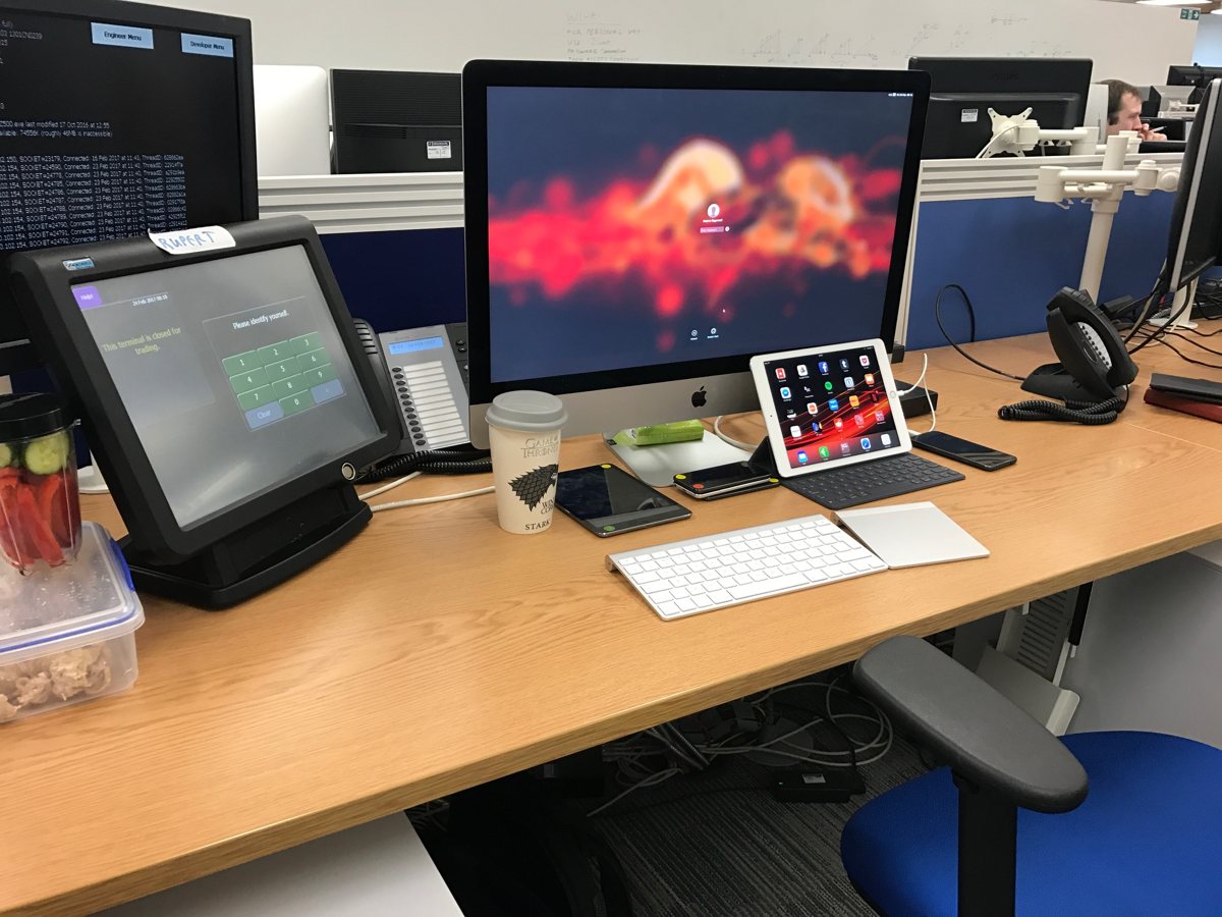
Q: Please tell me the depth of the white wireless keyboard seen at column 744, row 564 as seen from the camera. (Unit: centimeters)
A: I'd say 129.2 cm.
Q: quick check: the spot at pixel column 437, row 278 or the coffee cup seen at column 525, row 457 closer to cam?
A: That's the coffee cup seen at column 525, row 457.
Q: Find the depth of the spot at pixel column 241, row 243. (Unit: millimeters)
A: About 1280 mm.
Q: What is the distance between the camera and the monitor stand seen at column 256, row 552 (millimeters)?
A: It's roughly 1246 mm from the lens.
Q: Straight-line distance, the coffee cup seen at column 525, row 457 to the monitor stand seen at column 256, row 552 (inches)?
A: It comes to 10.4 in.
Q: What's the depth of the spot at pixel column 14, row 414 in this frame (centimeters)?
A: Its depth is about 111.2 cm.
